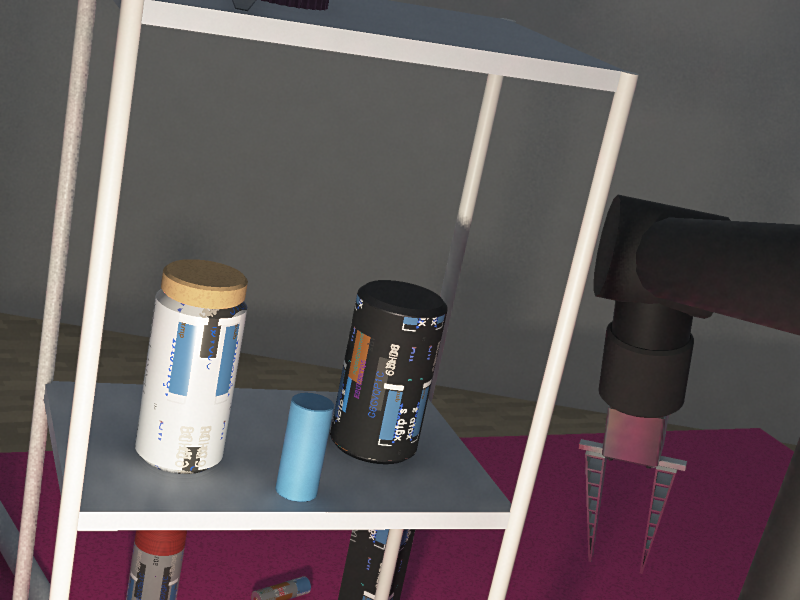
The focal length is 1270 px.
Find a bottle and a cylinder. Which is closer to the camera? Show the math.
Bottle: at (156, 564), depth ≈ 119.0 cm
Cylinder: at (304, 447), depth ≈ 83.2 cm
Depths: 83.2 < 119.0
Closer to the camera: cylinder
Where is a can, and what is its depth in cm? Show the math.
Position in the image: (387, 371)
Edges: (370, 462), (406, 282)
Size in the image = √((406 − 370)² + (462 − 282)²) = 184 px
Actual size ≈ 13.4 cm
Depth = focal length × actual size / size in the image = 1270 × 13.4 / 184 = 92.5 cm
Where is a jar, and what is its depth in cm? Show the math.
Position in the image: (191, 366)
Edges: (176, 473), (207, 261)
Size in the image = √((207 − 176)² + (473 − 261)²) = 214 px
Actual size ≈ 14.2 cm
Depth = focal length × actual size / size in the image = 1270 × 14.2 / 214 = 84.3 cm
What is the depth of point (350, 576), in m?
1.18
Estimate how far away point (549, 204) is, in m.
3.43
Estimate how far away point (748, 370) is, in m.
3.62
